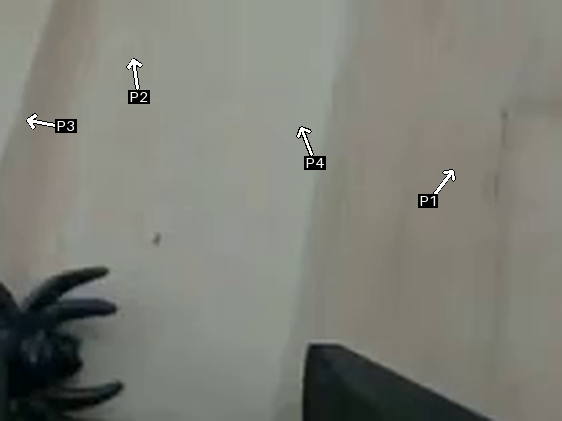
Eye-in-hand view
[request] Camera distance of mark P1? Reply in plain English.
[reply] Around 14.0 cm.
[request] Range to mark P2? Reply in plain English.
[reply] Mark P2 sits about 13.6 cm away.
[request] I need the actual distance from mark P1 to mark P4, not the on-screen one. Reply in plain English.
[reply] About 2.3 cm.
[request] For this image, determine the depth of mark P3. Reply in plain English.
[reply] Roughly 12.8 cm from the viewpoint.
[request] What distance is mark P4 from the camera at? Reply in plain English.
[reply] I'd say 13.8 cm.
